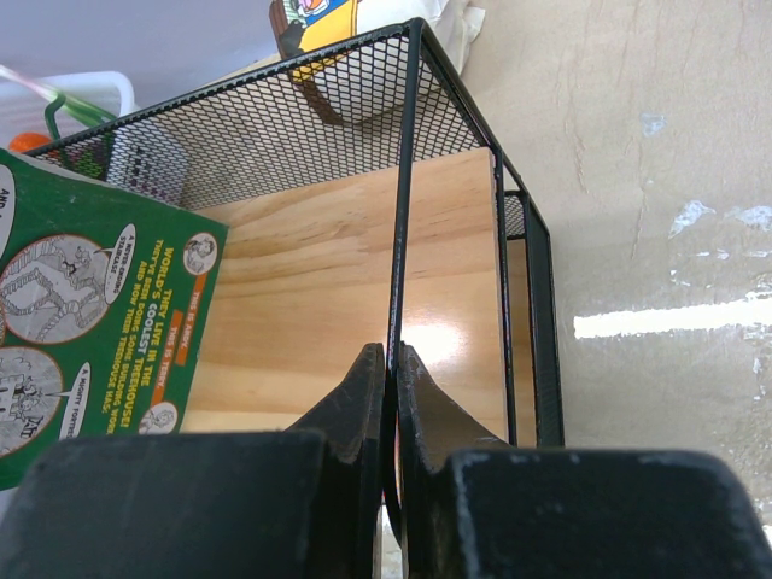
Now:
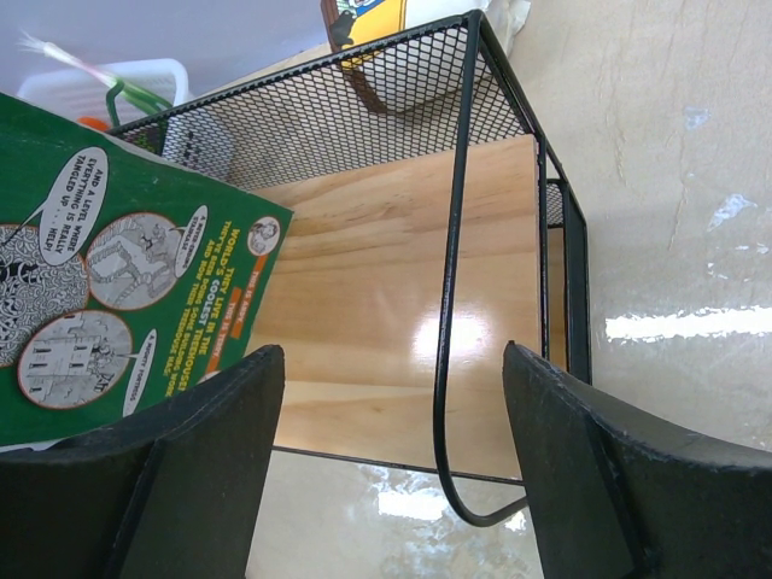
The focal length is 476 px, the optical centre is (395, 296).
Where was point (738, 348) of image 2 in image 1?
[704, 355]
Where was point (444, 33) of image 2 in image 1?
[385, 42]
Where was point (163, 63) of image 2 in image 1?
[106, 76]
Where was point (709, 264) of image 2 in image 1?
[672, 271]
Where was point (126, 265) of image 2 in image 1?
[47, 294]
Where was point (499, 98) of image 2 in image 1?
[450, 110]
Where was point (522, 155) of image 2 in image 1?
[478, 168]
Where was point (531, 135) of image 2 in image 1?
[486, 148]
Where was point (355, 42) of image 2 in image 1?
[303, 52]
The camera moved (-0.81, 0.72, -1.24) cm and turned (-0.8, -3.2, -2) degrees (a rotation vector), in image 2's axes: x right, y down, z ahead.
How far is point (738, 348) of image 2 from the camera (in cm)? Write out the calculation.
In image 1: (704, 355)
Lens distortion: small
With the camera's turn undone = (704, 355) rotated by (0.8, 3.2, 2) degrees = (740, 362)
Shift in y = 362 − 348 = 14 px
Pixels from centre = 362 − 296 = 66 px
Depth = (focal length × move down − pixels from centre × move ahead) ÷ shift = (476 × 0.72 − 66 × (-1.24)) ÷ 14 = (342.72 − (-81.84)) ÷ 14 = 424.56 ÷ 14 = 30.3 cm
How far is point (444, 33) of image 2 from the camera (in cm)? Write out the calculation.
In image 1: (385, 42)
Lens distortion: small
With the camera's turn undone = (385, 42) rotated by (0.8, 3.2, 2) degrees = (421, 33)
Shift in x = 421 − 444 = -23 px
Pixels from centre = 421 − 395 = 26 px
Depth = (focal length × move right − pixels from centre × move ahead) ÷ shift = (476 × (-0.81) − 26 × (-1.24)) ÷ (-23) = (-385.56 − (-32.24)) ÷ (-23) = -353.32 ÷ (-23) = 15.4 cm
